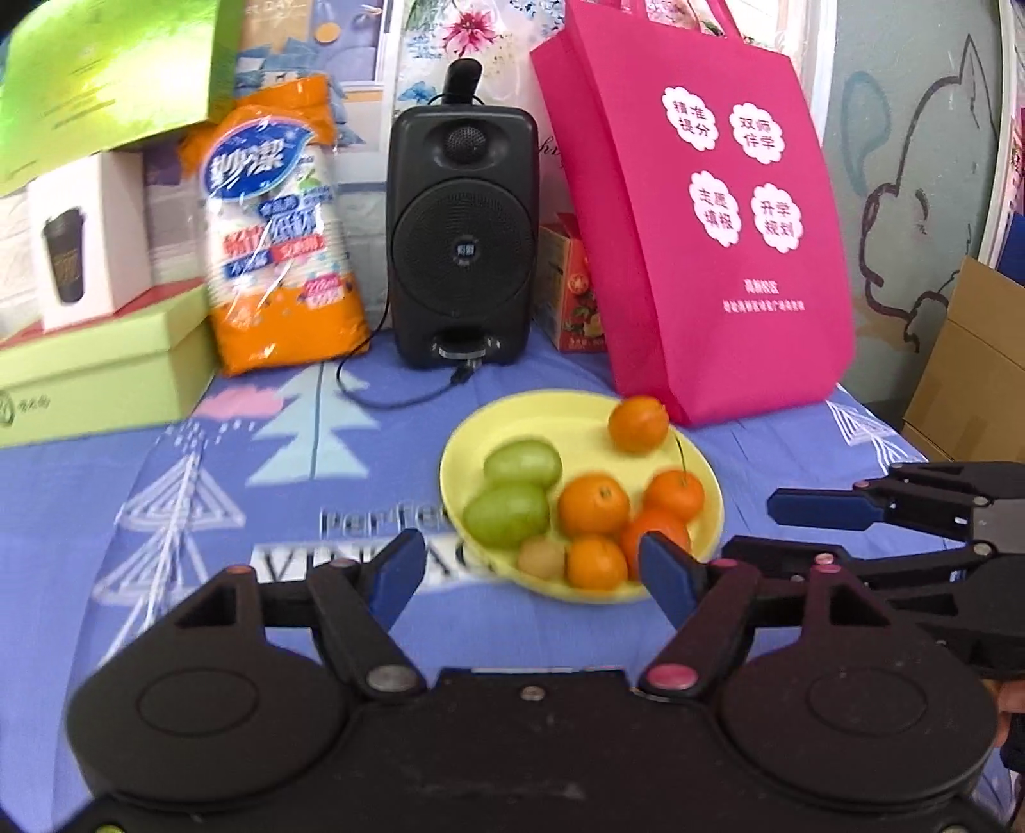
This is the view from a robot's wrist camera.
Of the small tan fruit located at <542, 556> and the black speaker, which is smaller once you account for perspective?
the small tan fruit
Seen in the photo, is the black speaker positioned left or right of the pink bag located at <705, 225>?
left
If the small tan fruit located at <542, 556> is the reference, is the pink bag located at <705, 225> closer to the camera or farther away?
farther
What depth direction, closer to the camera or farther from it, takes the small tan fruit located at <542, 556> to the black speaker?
farther
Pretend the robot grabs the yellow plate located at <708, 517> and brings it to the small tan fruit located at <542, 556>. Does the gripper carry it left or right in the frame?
left
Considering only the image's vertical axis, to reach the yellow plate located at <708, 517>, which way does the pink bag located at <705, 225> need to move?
down
